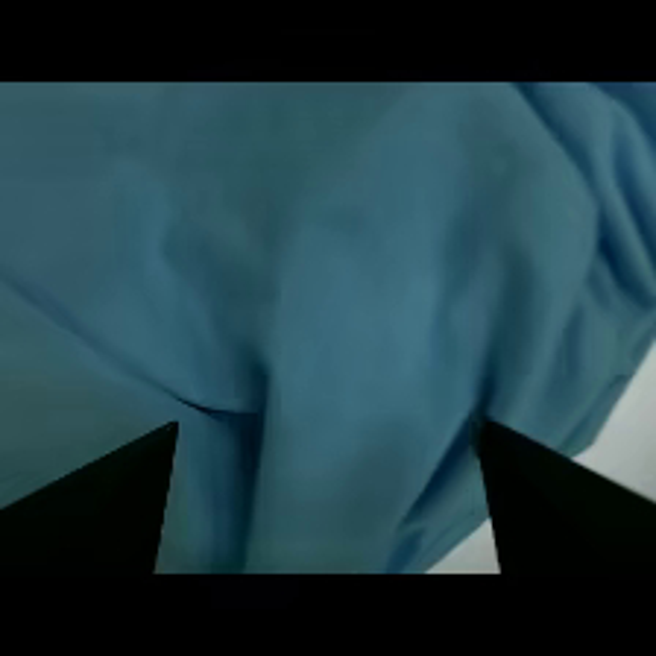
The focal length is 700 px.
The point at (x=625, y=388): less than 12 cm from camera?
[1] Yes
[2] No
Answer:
[2] No
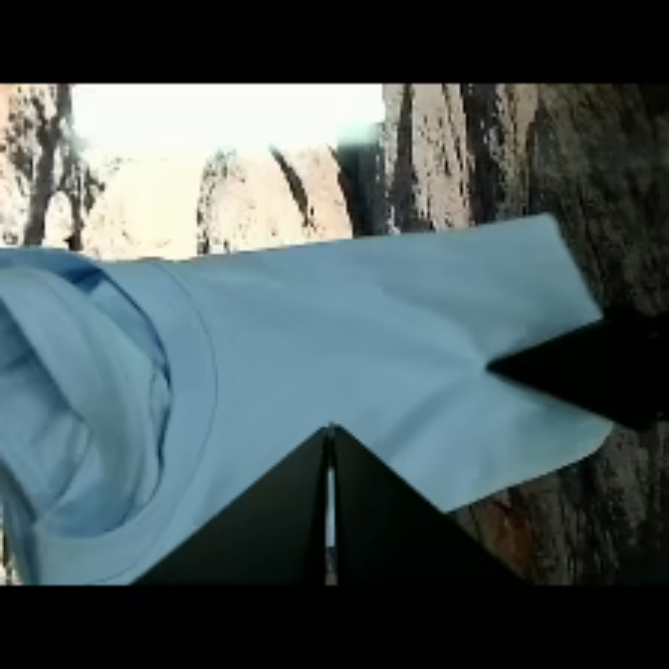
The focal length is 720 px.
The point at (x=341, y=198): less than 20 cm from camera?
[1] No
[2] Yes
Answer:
[1] No
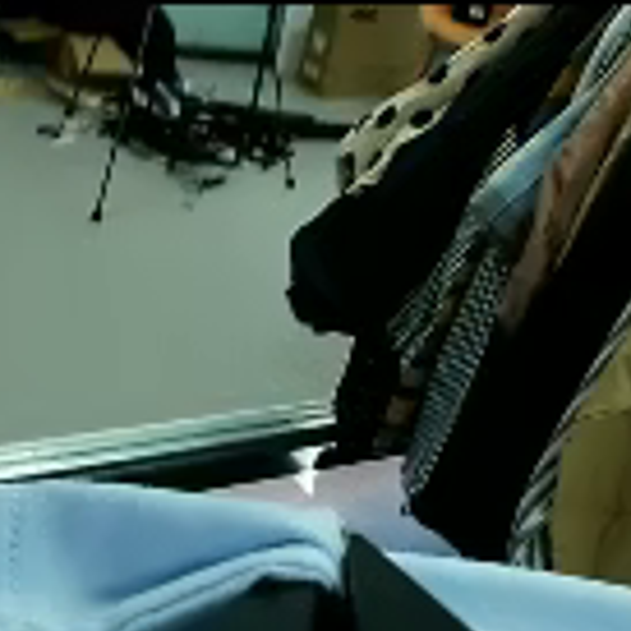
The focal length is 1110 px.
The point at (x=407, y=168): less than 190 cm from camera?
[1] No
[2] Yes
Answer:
[2] Yes
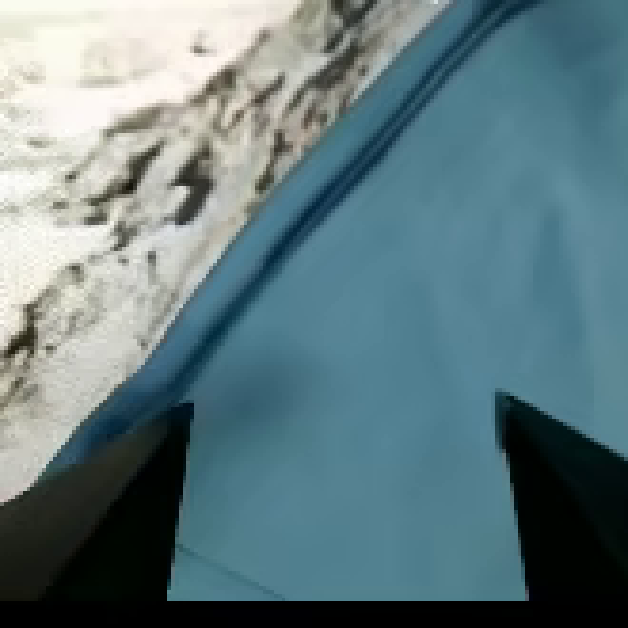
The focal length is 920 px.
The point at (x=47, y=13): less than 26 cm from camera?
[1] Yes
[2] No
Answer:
[1] Yes
